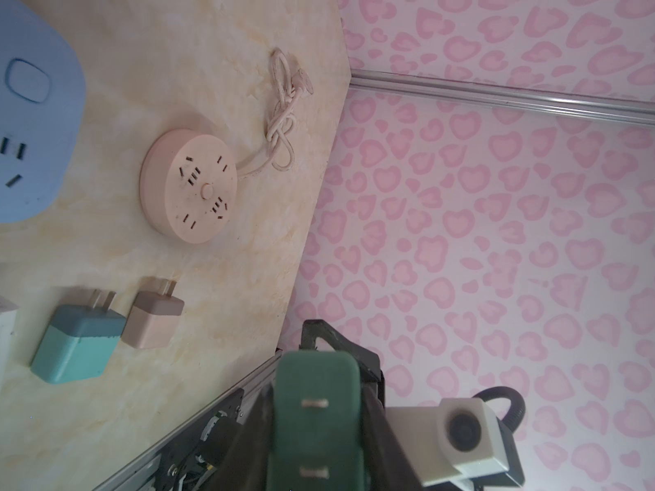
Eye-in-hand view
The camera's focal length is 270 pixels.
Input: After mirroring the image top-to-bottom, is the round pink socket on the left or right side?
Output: left
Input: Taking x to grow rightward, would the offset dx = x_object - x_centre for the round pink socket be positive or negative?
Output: negative
